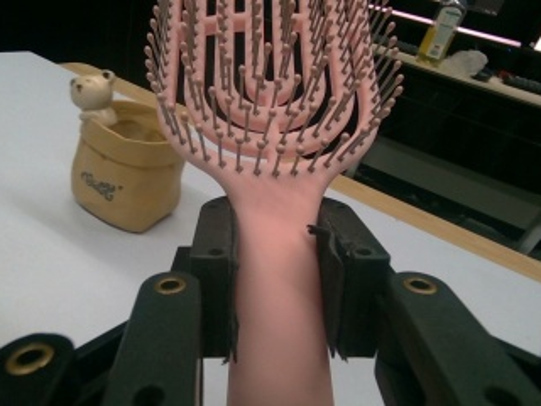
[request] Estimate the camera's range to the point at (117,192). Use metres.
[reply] 0.250
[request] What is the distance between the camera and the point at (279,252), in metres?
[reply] 0.089
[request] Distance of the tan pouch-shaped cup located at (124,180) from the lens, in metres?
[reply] 0.246
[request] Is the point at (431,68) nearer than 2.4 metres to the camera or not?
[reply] Yes.
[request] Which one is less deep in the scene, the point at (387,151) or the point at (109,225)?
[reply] point at (109,225)
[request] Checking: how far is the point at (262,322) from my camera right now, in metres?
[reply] 0.084
